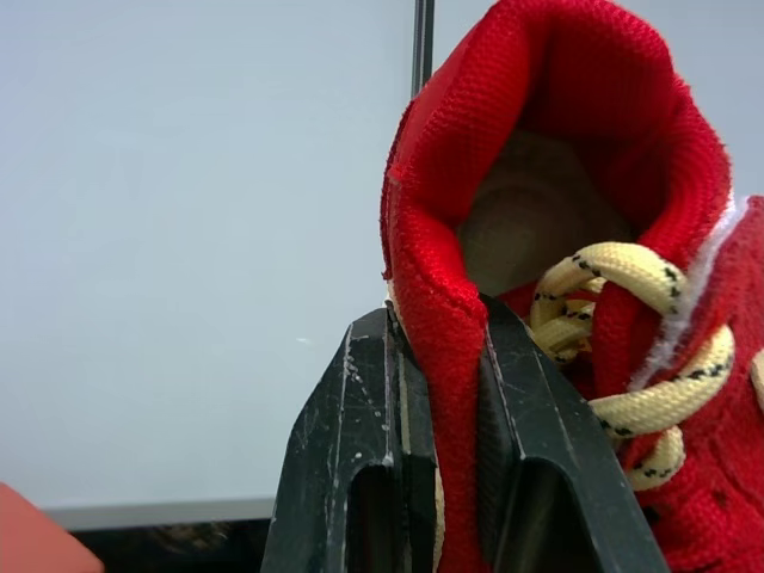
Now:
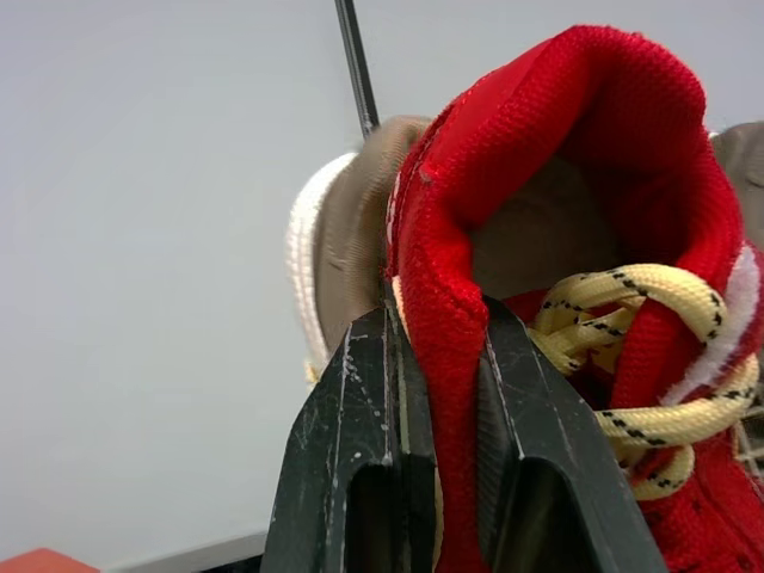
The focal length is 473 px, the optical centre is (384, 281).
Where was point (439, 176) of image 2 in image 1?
moved
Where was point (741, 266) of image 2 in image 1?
moved
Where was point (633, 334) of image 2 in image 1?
on the gripper
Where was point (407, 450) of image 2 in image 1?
on the gripper
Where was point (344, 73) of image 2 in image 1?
[407, 61]
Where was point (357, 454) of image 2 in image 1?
on the gripper
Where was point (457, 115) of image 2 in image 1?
on the gripper
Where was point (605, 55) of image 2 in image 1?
on the gripper
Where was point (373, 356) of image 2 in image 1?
on the gripper
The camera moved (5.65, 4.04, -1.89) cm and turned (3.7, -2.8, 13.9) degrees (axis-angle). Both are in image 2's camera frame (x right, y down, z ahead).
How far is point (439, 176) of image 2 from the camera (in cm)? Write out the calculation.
Match in image 1: it moved, so can't triangulate
Depth by eye: about 6.9 cm
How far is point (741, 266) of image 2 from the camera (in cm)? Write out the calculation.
Match in image 1: it moved, so can't triangulate
Depth by eye: about 7.1 cm
